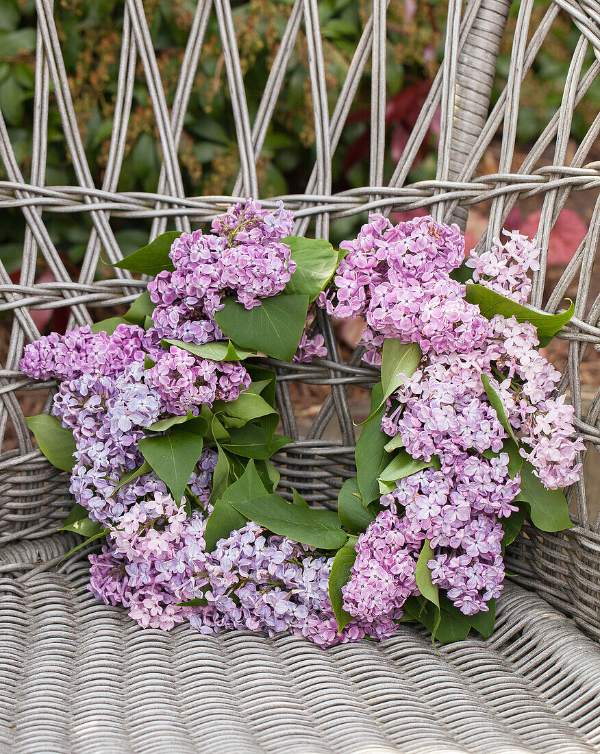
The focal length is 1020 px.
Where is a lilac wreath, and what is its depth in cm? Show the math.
Position in the image: (220, 436)
Edge pixels: (43, 452), (570, 410)
Apparent size = √((570 − 43)² + (452 − 410)²) = 529 px
Actual size ≈ 40.0 cm
Depth = focal length × actual size ÷ apparent size = 1020 × 40.0 ÷ 529 = 77.1 cm
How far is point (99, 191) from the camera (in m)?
0.867
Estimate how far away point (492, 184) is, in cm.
84.1
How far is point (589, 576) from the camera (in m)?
0.775
